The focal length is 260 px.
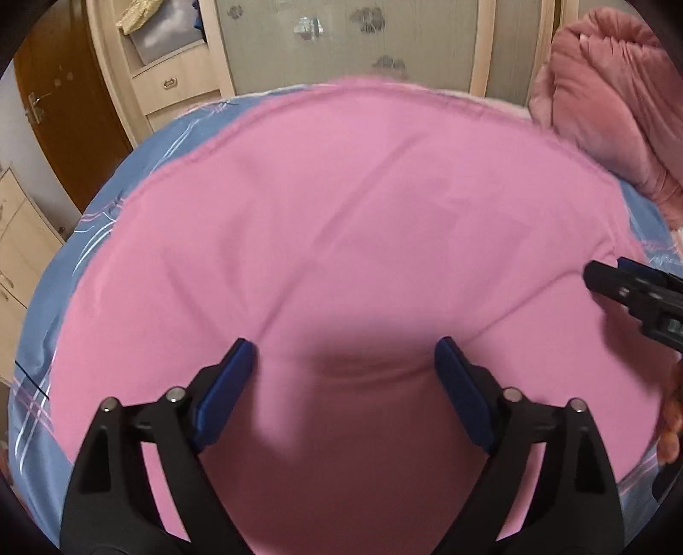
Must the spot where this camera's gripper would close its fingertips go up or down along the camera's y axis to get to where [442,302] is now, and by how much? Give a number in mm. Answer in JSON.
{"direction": "up", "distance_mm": 22}

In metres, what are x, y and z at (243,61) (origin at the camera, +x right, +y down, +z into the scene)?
(-0.284, -0.616, 0.539)

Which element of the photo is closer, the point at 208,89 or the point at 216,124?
the point at 216,124

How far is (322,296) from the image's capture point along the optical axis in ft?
0.39

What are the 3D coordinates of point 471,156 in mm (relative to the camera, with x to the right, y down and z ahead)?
(75, -68, 129)

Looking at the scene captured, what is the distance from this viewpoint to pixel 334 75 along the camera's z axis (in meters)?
0.58

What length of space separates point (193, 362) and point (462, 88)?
832mm

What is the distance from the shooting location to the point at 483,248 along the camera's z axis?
0.12 meters

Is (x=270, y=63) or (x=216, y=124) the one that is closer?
(x=216, y=124)

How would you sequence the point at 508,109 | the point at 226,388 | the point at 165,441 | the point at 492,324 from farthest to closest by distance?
the point at 508,109, the point at 492,324, the point at 226,388, the point at 165,441

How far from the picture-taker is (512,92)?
1.737 ft

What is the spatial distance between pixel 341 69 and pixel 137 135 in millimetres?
850

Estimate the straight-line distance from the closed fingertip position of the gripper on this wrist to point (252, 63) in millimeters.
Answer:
805

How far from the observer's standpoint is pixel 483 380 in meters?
0.07

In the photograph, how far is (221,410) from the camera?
73 millimetres

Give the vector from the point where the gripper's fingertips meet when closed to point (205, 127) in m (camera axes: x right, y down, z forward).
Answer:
(-0.263, -0.315, 0.271)

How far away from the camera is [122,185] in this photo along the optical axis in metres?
0.34

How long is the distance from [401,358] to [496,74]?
84.4cm

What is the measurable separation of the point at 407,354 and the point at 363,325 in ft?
0.08

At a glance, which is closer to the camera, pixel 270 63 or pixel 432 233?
pixel 432 233

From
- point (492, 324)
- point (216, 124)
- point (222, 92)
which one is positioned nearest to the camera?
point (492, 324)

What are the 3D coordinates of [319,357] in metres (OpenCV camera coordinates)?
(-0.010, 0.036, 0.111)

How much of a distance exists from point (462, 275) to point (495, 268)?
0.02 m

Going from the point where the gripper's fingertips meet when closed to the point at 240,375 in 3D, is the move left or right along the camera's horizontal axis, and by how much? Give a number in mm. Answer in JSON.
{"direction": "left", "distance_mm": 40}

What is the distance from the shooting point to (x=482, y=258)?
0.375 ft

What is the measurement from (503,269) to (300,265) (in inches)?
3.91

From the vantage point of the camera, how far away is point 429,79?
55.3cm
